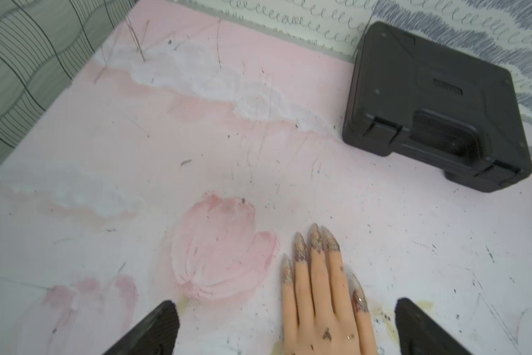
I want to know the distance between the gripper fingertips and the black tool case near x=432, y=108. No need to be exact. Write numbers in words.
thirty centimetres
